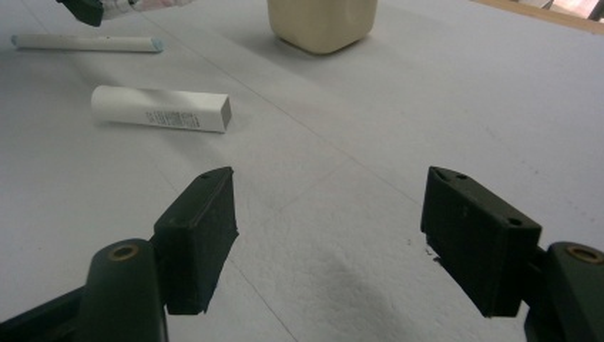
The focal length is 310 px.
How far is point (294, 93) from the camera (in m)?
0.24
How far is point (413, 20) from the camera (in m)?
0.33
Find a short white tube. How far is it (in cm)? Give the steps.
Location: (163, 109)
Edge pixels: (159, 126), (162, 89)
Size in the image = sqrt((162 - 159)^2 + (126 - 89)^2) = 37 px
Real size ≈ 2.4 cm
Distance = focal length * real size / size in the image = 310 * 2.4 / 37 = 20.1 cm
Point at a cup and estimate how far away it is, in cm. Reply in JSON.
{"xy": [321, 22], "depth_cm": 24.6}
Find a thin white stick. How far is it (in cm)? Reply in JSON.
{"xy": [87, 43], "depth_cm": 28.6}
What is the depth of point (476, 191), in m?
0.08
